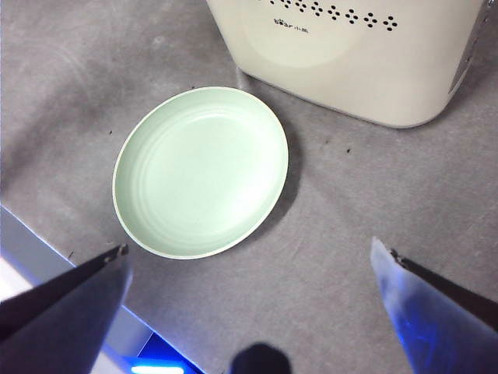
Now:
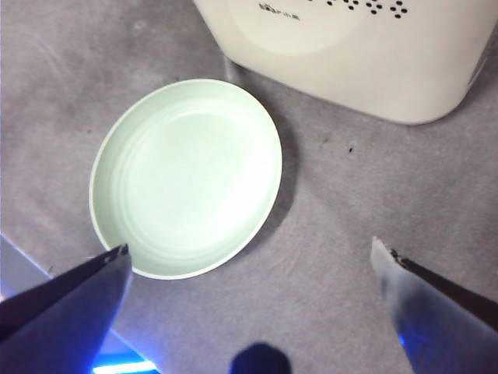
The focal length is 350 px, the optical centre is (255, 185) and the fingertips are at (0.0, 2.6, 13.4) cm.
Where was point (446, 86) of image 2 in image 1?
[430, 92]
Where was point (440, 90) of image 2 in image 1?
[426, 96]
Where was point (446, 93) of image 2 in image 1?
[430, 99]
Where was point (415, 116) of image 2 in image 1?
[405, 119]
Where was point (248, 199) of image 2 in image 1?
[256, 192]
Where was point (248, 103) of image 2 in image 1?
[258, 108]
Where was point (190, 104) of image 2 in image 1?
[204, 108]
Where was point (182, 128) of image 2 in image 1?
[197, 130]
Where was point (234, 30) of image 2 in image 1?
[249, 44]
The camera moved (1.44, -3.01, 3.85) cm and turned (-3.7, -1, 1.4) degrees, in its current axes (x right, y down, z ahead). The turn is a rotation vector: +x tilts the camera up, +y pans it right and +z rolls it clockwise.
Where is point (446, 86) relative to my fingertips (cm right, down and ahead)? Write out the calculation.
In image 1: (430, 92)
Lens distortion: small
Without the rotation = (430, 92) rotated by (3.7, 1, -1.4) degrees = (439, 62)
Parallax in y = 62 - 86 = -24 px
Pixels from centre = 62 - 185 = -123 px
Depth = (focal length * move down - pixels from centre * move ahead) / parallax = (350 * (-3.01) - (-123) * 3.85) / (-24) = (-1053.5 - (-473.55)) / (-24) = -579.95 / (-24) = 24.2 cm
Right of the camera = (x - centre x) * depth / focal length = (446 - 255) * 24.2 / 350 = 13.2 cm
Down from the camera = (y - centre y) * depth / focal length = (86 - 185) * 24.2 / 350 = -6.8 cm
From the fingertips = (right, down, depth) - fingertips = (13.2, -6.8, 24.2) - (0.0, 2.6, 13.4) = (13.2, -9.4, 10.8) cm
Between the fingers? no
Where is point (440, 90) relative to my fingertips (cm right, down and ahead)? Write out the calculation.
In image 1: (426, 96)
Lens distortion: small
Without the rotation = (426, 96) rotated by (3.7, 1, -1.4) degrees = (434, 66)
Parallax in y = 66 - 90 = -24 px
Pixels from centre = 66 - 185 = -119 px
Depth = (focal length * move down - pixels from centre * move ahead) / parallax = (350 * (-3.01) - (-119) * 3.85) / (-24) = (-1053.5 - (-458.15)) / (-24) = -595.35 / (-24) = 24.8 cm
Right of the camera = (x - centre x) * depth / focal length = (440 - 255) * 24.8 / 350 = 13.1 cm
Down from the camera = (y - centre y) * depth / focal length = (90 - 185) * 24.8 / 350 = -6.7 cm
From the fingertips = (right, down, depth) - fingertips = (13.1, -6.7, 24.8) - (0.0, 2.6, 13.4) = (13.1, -9.3, 11.4) cm
Between the fingers? no
